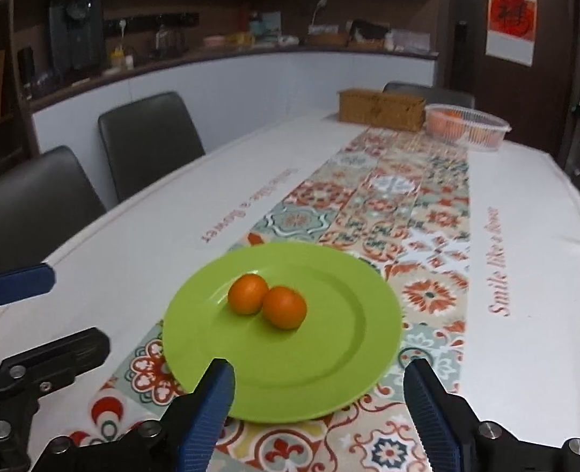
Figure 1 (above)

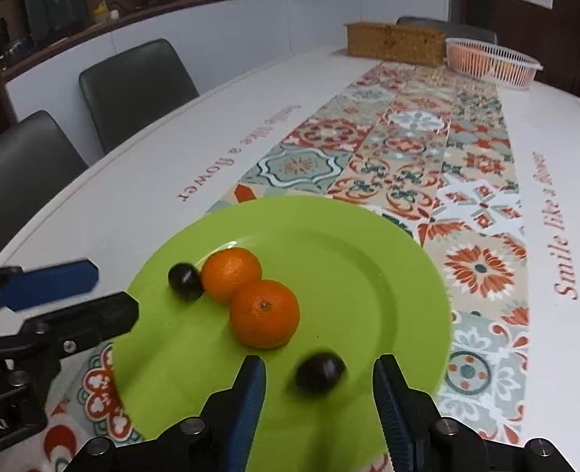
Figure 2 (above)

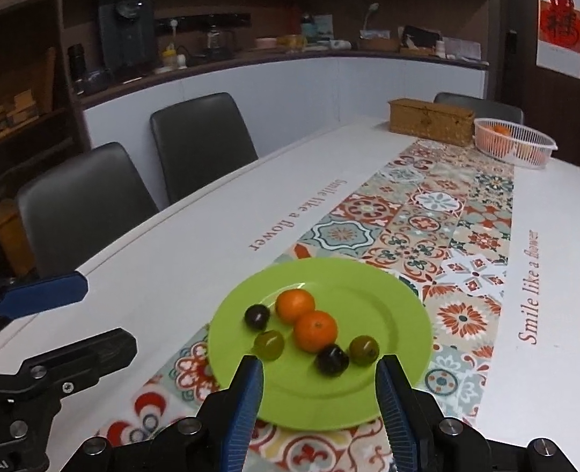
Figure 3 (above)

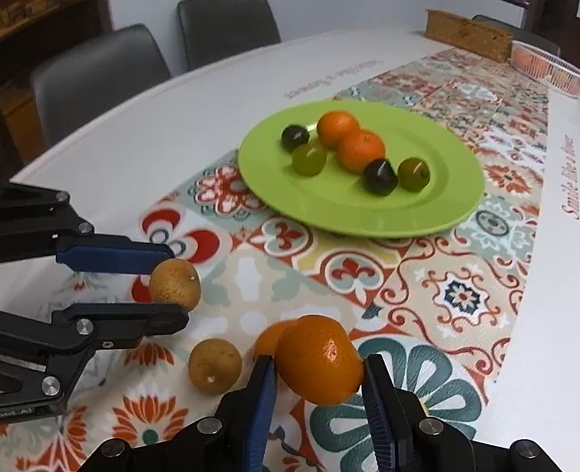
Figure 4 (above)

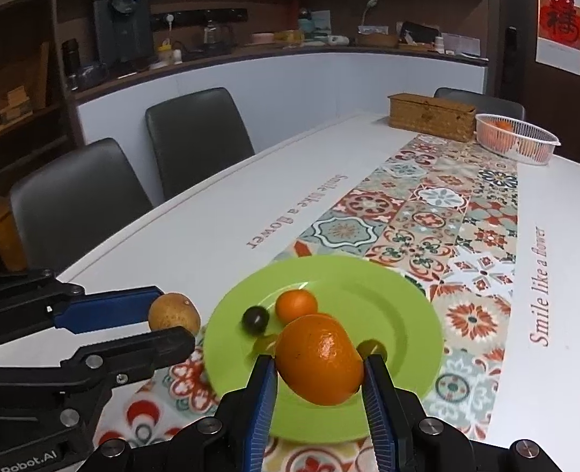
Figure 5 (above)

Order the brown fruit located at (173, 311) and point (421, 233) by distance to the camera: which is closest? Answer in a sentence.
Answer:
The brown fruit located at (173, 311) sits closer.
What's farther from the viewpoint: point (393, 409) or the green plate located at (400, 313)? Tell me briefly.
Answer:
The green plate located at (400, 313).
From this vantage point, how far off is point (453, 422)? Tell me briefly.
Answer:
0.210 m, roughly.
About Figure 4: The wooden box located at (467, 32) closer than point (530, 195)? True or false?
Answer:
False.
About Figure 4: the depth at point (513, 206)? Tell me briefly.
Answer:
About 0.258 m.
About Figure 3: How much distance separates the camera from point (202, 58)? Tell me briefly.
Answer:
Depth: 1.472 m.
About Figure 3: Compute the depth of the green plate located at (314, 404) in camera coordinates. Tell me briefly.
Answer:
Close to 0.243 m.
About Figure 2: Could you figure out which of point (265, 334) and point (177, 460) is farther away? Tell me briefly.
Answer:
Probably point (265, 334).
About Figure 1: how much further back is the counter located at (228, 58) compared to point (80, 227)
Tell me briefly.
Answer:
Around 0.640 m, I think.
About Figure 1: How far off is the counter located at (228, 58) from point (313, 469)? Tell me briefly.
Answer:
roughly 1.623 m
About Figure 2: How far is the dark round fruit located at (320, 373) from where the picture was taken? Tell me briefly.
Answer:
About 0.156 m from the camera.
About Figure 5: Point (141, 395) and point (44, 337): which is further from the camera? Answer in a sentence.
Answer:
Point (44, 337) sits farther back.
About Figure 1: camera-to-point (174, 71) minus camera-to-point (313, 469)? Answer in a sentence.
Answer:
Point (174, 71) sits 0.968 m further back.
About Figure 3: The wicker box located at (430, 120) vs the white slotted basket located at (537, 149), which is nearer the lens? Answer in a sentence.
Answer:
The nearer one is the white slotted basket.
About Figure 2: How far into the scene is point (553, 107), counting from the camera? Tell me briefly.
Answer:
Close to 0.532 m.
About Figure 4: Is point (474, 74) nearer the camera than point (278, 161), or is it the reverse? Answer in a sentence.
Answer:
Point (278, 161) is the nearer one.
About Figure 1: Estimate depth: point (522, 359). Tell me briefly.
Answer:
Close to 0.240 m.
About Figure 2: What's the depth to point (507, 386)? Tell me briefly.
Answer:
0.153 m, roughly.
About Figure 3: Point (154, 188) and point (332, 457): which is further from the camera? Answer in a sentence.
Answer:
Point (154, 188) lies farther out.
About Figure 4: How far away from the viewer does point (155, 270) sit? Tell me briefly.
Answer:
Roughly 0.144 m from the viewpoint.
